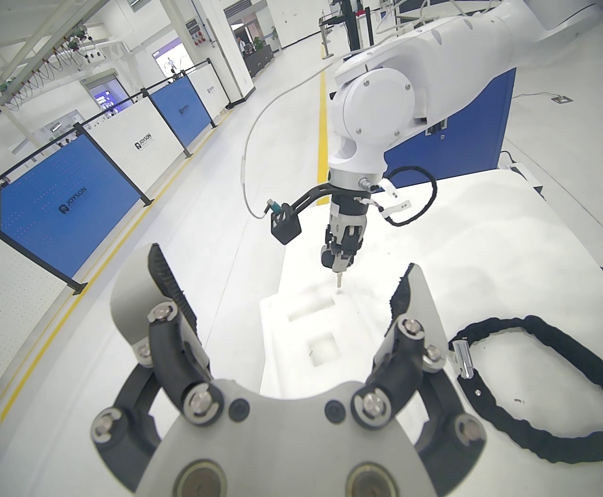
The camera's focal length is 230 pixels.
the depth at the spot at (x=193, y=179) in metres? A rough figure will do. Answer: 3.2 m.
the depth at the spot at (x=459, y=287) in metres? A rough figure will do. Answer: 0.4 m.
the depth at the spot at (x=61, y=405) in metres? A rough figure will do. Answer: 1.3 m.
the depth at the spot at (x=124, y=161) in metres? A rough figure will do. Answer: 2.9 m.
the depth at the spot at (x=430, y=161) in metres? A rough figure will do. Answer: 1.1 m.
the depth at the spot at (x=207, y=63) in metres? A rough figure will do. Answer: 4.8 m.
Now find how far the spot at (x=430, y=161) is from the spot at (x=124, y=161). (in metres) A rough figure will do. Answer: 3.5 m.
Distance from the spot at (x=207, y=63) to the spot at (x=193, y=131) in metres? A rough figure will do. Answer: 2.0 m.
